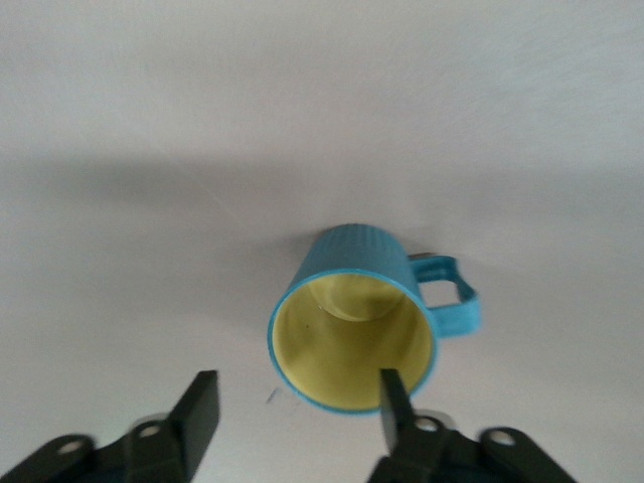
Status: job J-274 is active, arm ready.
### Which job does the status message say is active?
Job J-274

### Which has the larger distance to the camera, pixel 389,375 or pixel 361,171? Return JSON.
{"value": "pixel 361,171"}

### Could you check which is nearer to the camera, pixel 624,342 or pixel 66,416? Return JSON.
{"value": "pixel 624,342"}

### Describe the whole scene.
A blue mug with a yellow inside sits on a plain, pale surface, with its open end facing the camera and its handle to the right. Two black gripper fingers reach in from the bottom of the picture. Soft shadows fall across the surface, and nothing else is on it.

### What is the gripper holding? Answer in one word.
Nothing

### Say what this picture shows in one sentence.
A robot gripper's two black fingers are near a blue mug with a yellow interior on a pale surface.

